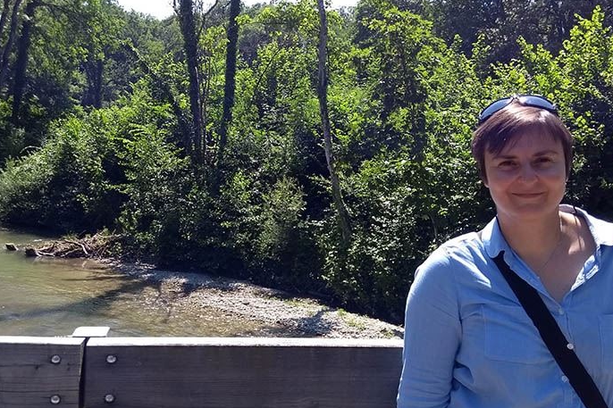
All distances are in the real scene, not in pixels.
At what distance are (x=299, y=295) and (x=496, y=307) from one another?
12.4m

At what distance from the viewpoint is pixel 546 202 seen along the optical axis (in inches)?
66.3

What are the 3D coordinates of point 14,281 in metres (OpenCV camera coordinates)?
(-6.50, 1.73, 13.50)

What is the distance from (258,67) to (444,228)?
40.3 ft

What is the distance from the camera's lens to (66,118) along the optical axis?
30.7 m

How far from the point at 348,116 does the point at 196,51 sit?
6.18 metres

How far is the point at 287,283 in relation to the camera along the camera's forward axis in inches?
557

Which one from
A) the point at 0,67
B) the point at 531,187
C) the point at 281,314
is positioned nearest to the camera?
the point at 531,187

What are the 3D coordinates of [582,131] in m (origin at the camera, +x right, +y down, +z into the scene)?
(4.15, -1.09, 9.64)

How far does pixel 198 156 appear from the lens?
19.1 metres

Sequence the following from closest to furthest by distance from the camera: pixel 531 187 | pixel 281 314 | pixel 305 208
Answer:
pixel 531 187, pixel 281 314, pixel 305 208

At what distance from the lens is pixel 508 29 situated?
29726 mm

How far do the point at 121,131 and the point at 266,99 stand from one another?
5.12 metres

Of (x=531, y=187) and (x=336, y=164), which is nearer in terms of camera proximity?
(x=531, y=187)

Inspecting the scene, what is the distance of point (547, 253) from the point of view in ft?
5.60

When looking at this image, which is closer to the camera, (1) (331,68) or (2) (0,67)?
(1) (331,68)

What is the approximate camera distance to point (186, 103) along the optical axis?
803 inches

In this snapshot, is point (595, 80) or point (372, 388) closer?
point (372, 388)

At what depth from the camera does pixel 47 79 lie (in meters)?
39.4

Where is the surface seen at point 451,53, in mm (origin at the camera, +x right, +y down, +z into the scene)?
(3487, -3639, 15229)

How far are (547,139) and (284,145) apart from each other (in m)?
15.7

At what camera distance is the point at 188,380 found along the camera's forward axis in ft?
6.45

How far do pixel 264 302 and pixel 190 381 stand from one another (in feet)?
36.7
